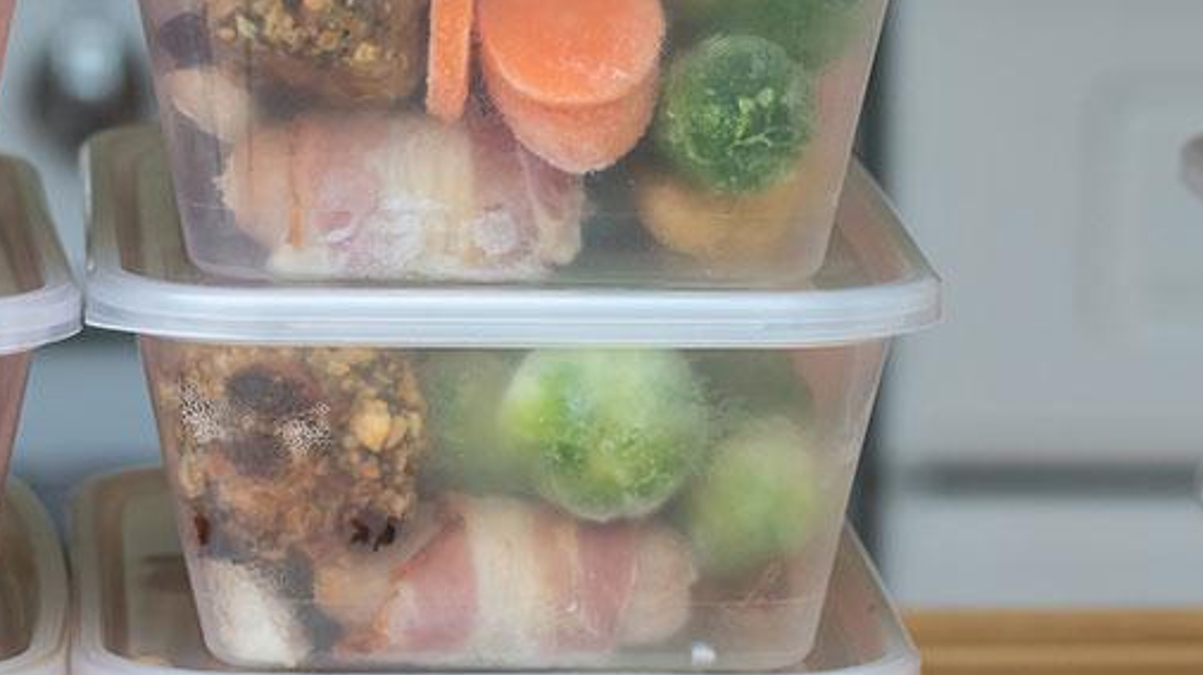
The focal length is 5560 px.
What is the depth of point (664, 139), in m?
0.815
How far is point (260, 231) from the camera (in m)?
0.825
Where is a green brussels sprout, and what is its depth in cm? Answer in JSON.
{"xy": [607, 429], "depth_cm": 81.6}
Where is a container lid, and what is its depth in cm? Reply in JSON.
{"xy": [481, 317], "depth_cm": 81.7}
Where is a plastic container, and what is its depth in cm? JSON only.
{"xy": [502, 450], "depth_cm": 82.2}
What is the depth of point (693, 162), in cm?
81.8
